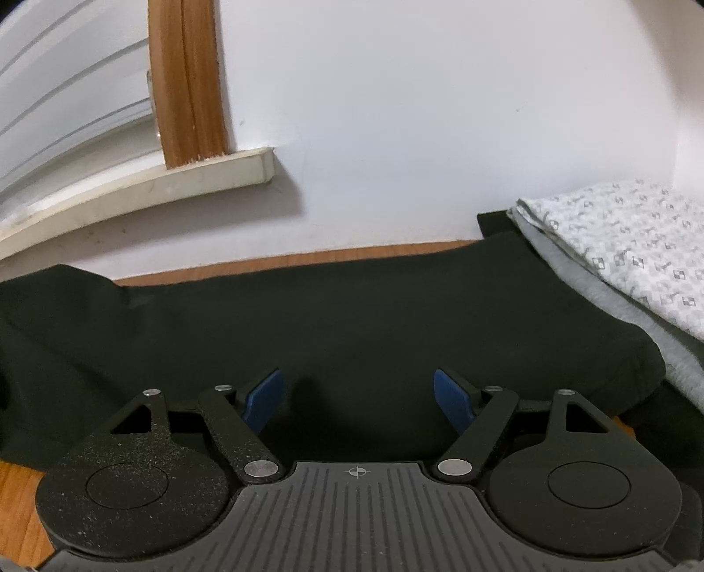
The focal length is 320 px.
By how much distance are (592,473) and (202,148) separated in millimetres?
338

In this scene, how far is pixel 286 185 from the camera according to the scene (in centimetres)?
30.1

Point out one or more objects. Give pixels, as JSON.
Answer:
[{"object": "black garment", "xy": [352, 317]}]

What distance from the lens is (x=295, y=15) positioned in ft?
0.700

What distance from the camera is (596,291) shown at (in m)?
0.194

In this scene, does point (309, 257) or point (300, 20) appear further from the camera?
point (309, 257)

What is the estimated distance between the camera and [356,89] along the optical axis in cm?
25.7

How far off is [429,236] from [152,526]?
329 mm

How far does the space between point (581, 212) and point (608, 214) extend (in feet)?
0.094

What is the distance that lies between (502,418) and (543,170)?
32.0 centimetres

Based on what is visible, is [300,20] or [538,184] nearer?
[300,20]

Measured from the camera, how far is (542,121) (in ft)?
0.888

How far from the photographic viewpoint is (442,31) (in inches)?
8.91

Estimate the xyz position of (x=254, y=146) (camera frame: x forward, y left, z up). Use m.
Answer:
(0.278, 0.097, 0.137)

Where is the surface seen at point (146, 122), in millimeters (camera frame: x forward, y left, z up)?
(303, 259, 207)

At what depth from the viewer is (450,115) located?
27.1 cm

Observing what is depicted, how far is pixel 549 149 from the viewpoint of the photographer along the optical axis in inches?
11.21
